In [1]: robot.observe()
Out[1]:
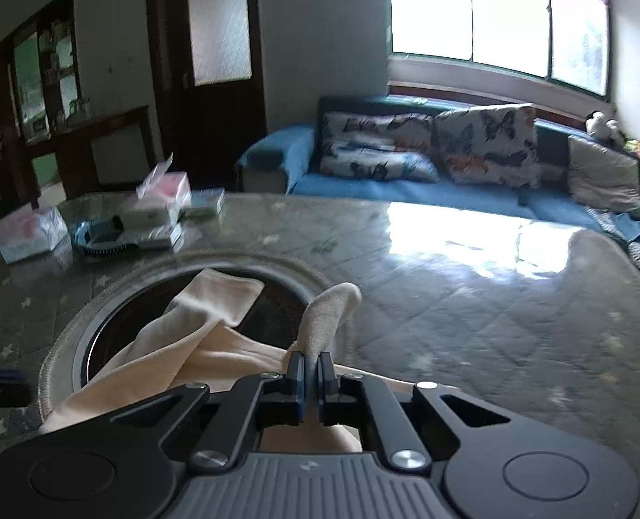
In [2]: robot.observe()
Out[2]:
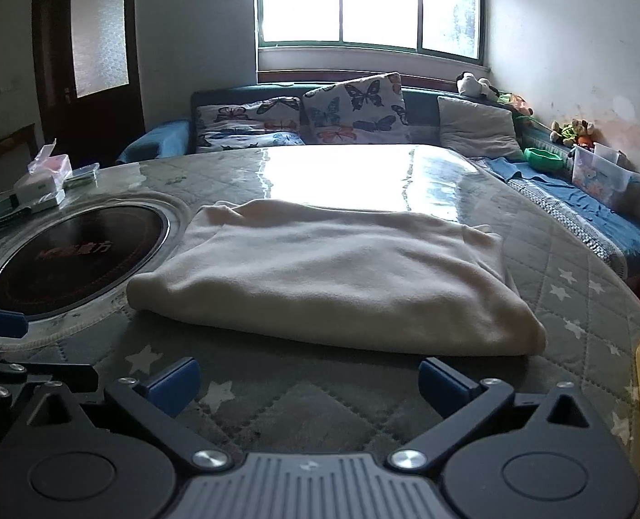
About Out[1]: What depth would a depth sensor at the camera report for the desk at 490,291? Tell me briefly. Somewhere near 34 centimetres.
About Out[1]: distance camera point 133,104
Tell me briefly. I'd estimate 208 centimetres.
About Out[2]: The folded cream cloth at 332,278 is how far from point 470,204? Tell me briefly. I get 26 centimetres.
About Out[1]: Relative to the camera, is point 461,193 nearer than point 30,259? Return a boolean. false
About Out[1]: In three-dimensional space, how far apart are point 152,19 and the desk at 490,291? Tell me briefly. Roughly 264 centimetres in a straight line.
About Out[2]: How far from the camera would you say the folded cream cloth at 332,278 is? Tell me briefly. That's 22 centimetres.
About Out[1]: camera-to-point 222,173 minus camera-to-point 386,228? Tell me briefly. Roughly 194 centimetres farther from the camera.
